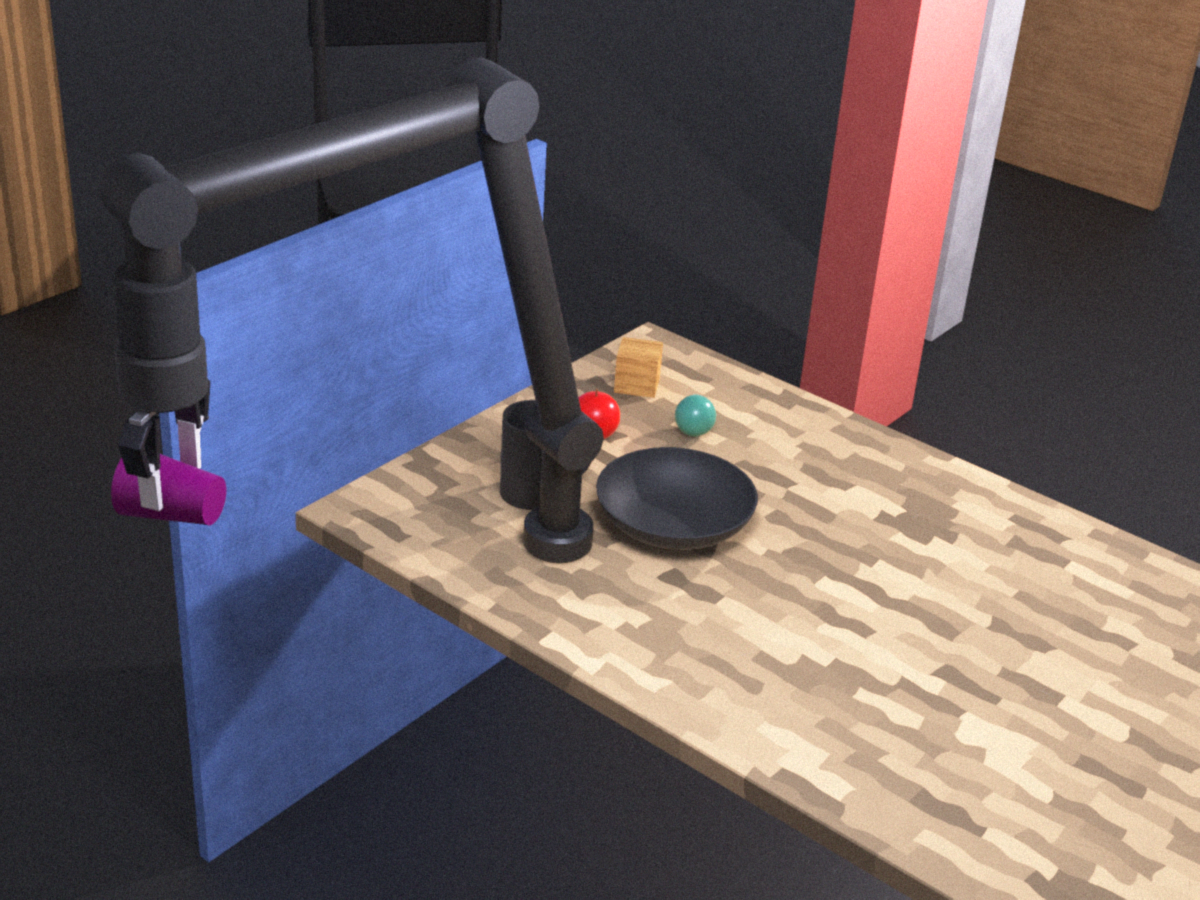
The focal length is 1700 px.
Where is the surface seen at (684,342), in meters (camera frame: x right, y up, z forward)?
(0.123, 0.157, 2.485)

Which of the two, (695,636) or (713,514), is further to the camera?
(713,514)

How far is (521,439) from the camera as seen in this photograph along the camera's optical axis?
6.720ft

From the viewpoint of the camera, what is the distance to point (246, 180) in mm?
1531

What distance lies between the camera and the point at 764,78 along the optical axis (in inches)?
219.75

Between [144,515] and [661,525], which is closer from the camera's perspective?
[144,515]

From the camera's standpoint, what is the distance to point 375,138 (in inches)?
62.60

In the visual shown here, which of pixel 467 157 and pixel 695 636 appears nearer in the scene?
pixel 695 636

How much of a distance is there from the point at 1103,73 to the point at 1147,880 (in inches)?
141.32

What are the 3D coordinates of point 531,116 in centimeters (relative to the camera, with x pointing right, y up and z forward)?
(-6.7, 32.7, 166.9)

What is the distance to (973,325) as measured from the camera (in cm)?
420.3

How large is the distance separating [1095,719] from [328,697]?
1.264 metres

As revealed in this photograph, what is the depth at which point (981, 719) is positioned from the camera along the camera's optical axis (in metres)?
1.822

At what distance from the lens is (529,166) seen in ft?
5.636

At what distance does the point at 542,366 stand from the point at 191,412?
395mm

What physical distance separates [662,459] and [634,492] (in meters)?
0.060

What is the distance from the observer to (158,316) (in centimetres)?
153.2
